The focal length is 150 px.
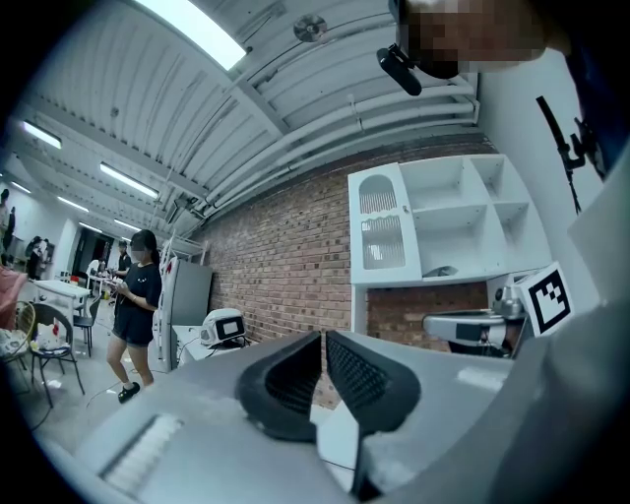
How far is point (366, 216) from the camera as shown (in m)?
0.699

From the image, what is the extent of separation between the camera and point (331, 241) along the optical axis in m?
1.131

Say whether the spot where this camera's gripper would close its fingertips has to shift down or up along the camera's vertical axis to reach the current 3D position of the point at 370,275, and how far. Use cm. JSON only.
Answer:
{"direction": "down", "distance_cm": 3.2}

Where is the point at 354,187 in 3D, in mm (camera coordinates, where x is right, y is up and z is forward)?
(201, 379, 777)

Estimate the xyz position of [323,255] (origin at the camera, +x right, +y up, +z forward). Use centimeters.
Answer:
(3.4, -0.1, 113.1)

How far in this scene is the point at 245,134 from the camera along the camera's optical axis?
1346mm

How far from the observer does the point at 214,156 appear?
1.570 meters

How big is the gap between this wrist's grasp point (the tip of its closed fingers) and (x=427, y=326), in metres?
0.136

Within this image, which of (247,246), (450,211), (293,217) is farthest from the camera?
(247,246)

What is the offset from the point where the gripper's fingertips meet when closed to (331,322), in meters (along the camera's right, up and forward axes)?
(0.076, -0.406, 0.856)

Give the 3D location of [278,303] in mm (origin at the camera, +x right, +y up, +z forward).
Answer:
(-352, -418, 1225)

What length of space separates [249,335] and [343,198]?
1557 millimetres

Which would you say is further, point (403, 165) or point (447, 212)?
point (403, 165)

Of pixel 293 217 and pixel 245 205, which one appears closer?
pixel 293 217

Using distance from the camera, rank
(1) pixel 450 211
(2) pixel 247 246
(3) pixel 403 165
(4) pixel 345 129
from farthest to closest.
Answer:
(2) pixel 247 246 → (4) pixel 345 129 → (3) pixel 403 165 → (1) pixel 450 211

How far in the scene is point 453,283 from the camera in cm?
66.5

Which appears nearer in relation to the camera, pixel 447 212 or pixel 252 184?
pixel 447 212

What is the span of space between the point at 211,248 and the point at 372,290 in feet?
8.590

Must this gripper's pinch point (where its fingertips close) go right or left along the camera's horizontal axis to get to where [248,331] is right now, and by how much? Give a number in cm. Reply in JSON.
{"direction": "left", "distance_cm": 71.3}

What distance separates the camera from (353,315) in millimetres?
617

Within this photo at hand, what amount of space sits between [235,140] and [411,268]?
7.142ft

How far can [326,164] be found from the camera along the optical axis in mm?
1410

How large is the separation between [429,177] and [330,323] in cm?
113.4

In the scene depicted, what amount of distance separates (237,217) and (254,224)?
559mm

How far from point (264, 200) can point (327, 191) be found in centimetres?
92.0

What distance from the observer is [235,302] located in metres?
1.526

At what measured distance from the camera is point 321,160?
1408mm
